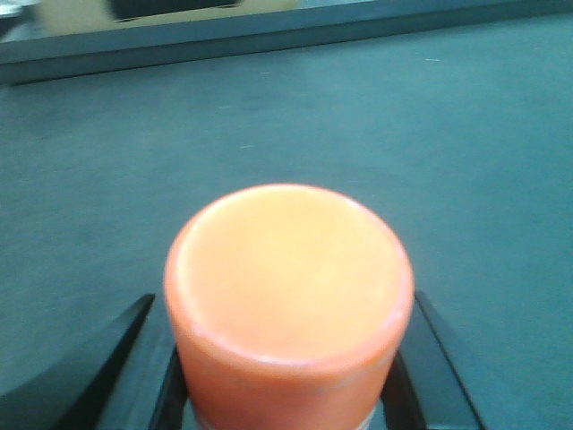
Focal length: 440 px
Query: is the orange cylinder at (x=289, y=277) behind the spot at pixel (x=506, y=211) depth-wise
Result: no
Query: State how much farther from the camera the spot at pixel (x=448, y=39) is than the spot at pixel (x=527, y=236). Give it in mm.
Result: 350 mm
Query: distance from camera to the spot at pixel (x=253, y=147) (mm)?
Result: 668 mm
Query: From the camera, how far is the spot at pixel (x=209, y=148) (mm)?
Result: 670 mm
